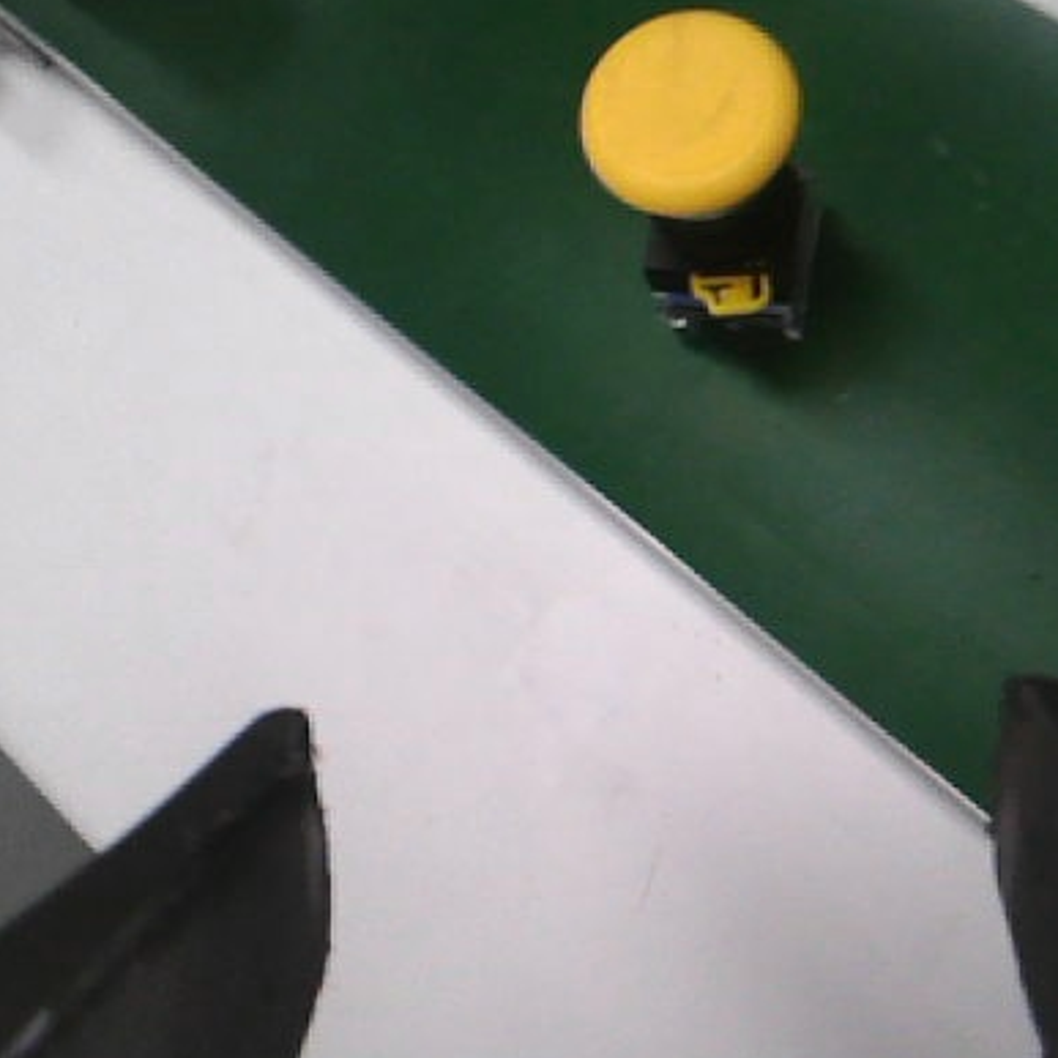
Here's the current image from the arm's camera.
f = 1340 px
right or left: to end up in the horizontal centre of the frame, which way does the yellow button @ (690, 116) move? -> left
Estimate the width of the yellow button: is it below 2 centimetres? -> no
